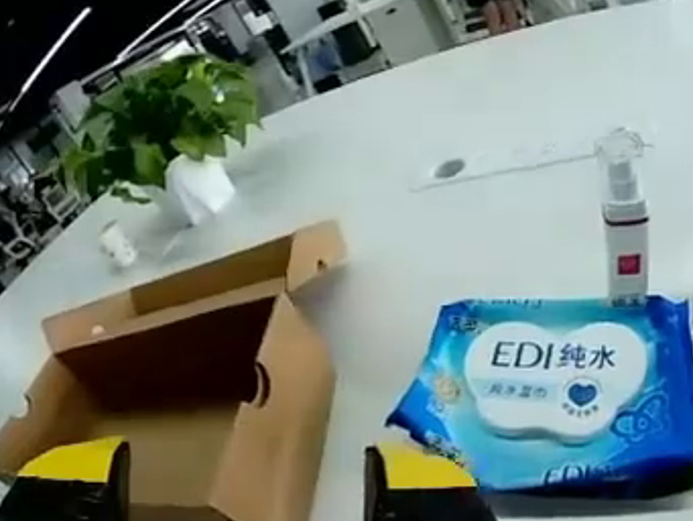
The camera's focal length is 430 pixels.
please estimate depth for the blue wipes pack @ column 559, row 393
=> Approximately 7.9 inches.
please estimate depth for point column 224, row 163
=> Approximately 40.2 inches.
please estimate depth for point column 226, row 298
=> Approximately 12.6 inches.
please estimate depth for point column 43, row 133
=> Approximately 183.6 inches.
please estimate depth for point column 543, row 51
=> Approximately 26.3 inches.
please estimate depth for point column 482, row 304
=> Approximately 10.7 inches.
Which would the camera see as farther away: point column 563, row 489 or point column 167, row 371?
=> That would be point column 167, row 371.
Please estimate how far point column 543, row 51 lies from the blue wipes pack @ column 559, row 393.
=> 27.2 inches
